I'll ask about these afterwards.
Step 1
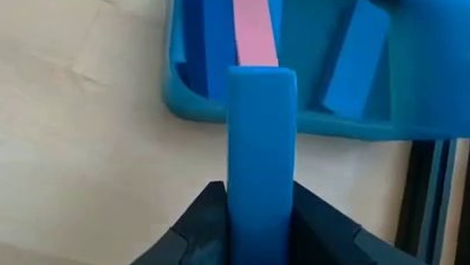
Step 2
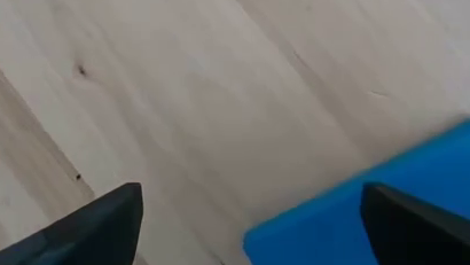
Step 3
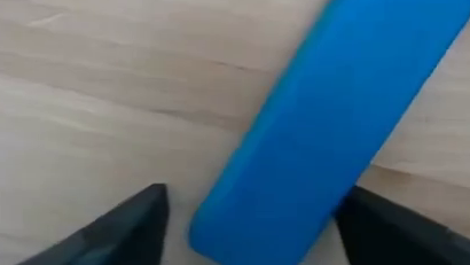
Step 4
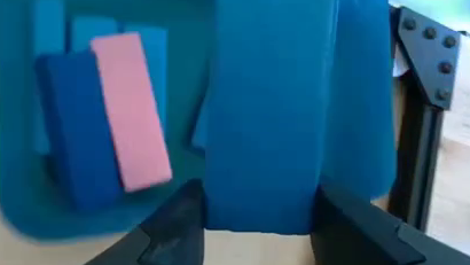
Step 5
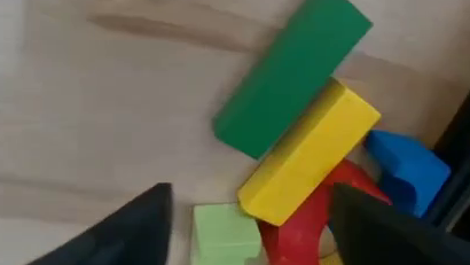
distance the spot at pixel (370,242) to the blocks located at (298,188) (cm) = 9.8
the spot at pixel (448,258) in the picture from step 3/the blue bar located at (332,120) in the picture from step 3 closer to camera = spot at pixel (448,258) in the picture from step 3
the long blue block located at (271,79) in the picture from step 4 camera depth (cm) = 9.0
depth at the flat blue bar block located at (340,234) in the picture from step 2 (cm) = 12.4
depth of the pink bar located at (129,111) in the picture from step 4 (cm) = 18.6
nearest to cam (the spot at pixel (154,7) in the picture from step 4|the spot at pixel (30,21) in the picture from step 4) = spot at pixel (30,21) in the picture from step 4
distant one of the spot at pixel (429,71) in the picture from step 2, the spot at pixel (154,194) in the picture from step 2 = spot at pixel (154,194) in the picture from step 2
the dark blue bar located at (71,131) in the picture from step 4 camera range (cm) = 17.0
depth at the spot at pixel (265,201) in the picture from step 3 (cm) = 9.6
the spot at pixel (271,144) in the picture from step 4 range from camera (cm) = 9.2
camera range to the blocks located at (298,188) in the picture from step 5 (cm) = 18.3
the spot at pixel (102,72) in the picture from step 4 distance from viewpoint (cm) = 18.1
